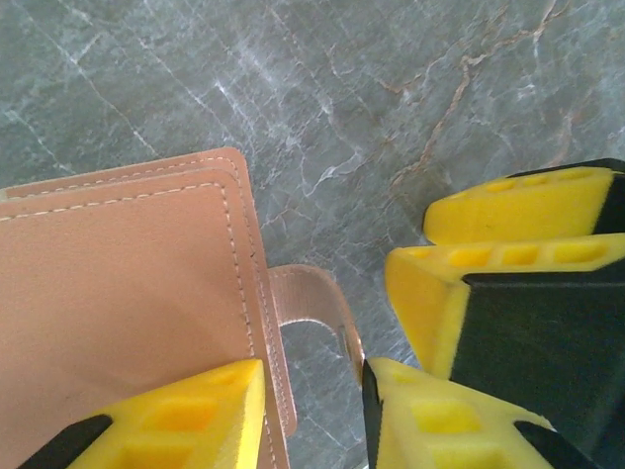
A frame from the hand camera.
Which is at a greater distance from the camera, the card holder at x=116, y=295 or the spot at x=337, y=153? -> The spot at x=337, y=153
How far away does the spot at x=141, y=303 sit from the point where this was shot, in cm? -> About 9.1 centimetres
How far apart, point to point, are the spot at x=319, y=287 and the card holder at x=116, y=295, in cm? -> About 6.4 centimetres
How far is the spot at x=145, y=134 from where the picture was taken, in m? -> About 0.104 metres
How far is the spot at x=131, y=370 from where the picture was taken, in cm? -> About 9.3 centimetres
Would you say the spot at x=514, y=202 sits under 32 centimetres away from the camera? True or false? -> True
